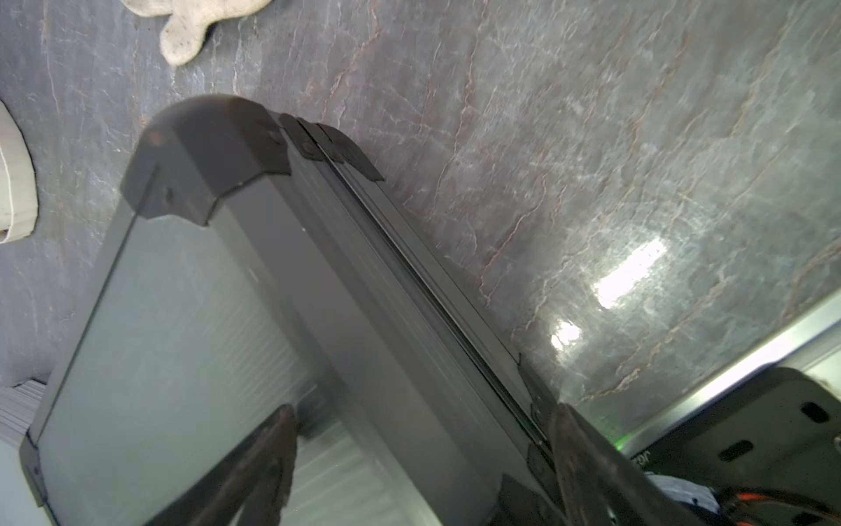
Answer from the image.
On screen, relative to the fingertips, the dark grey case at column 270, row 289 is higher.
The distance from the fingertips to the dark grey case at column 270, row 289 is 6.3 centimeters.
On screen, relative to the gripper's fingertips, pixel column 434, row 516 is lower.
